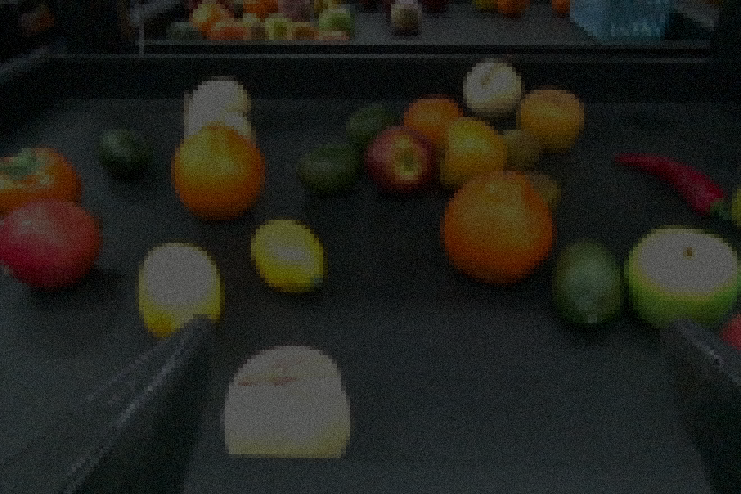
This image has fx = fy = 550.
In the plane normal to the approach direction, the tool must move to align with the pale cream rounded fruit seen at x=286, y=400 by 7.0 cm to the left and 19.6 cm down.
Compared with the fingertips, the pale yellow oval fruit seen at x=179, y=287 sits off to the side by 17.7 cm to the left.
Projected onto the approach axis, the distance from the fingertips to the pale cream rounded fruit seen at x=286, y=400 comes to 15.6 cm.
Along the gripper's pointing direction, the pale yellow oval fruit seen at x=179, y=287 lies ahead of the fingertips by 27.5 cm.
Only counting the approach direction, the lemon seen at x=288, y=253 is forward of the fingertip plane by 33.1 cm.
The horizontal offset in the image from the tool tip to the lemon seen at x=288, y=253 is 9.7 cm to the left.
